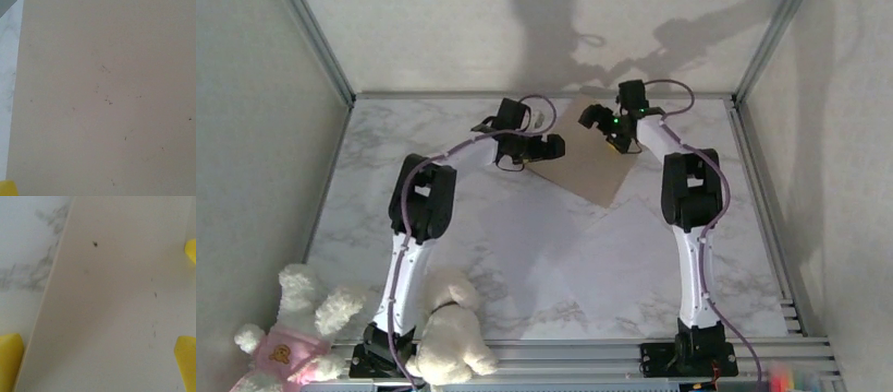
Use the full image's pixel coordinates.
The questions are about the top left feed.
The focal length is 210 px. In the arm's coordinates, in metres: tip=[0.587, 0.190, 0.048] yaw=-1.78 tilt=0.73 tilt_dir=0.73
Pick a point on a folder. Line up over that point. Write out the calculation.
Folder: pixel (127, 113)
Going straight down, the gripper lands at: (149, 177)
Offset right in the picture ≈ -0.012 m
Offset up in the picture ≈ 0.034 m
Picture right, in the arm's axes = (cos(yaw), sin(yaw)) = (cos(-1.78), sin(-1.78)) = (-0.208, -0.978)
Picture up, in the arm's axes = (-sin(yaw), cos(yaw)) = (0.978, -0.208)
Move = offset right × picture right + offset up × picture up = -0.012 × (-0.208, -0.978) + 0.034 × (0.978, -0.208) = (0.036, 0.005) m
Goal = tip + move = (0.587, 0.190) + (0.036, 0.005) = (0.623, 0.195) m
Length of the move = √(0.036² + 0.005²) = 0.036 m
Already lined up (within 0.02 m)? 0.036 ≥ 0.02, so no
